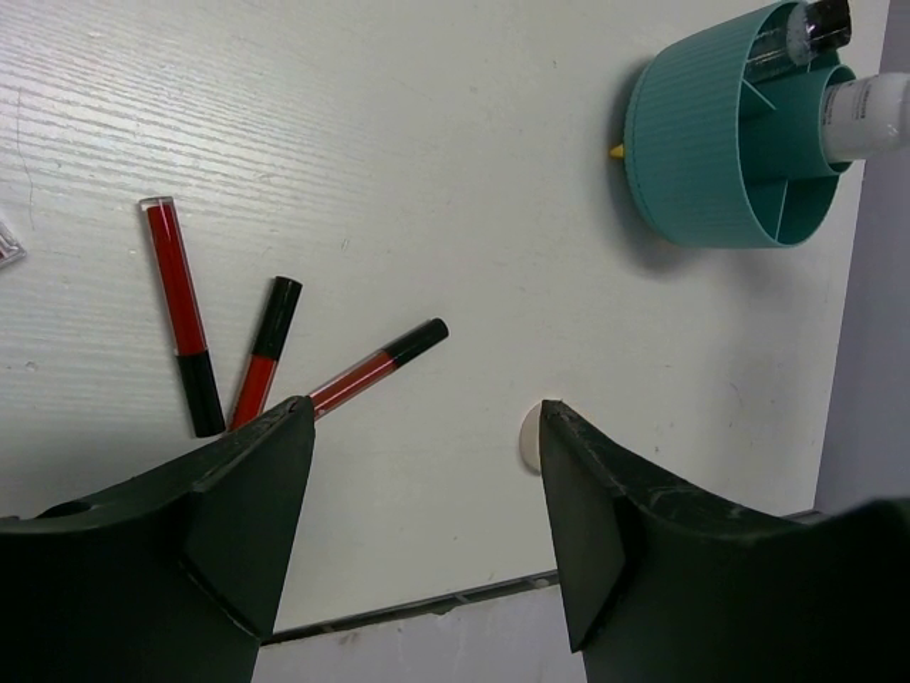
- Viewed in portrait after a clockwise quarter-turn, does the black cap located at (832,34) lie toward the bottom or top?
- Bottom
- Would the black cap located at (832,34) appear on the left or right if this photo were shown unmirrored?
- Right
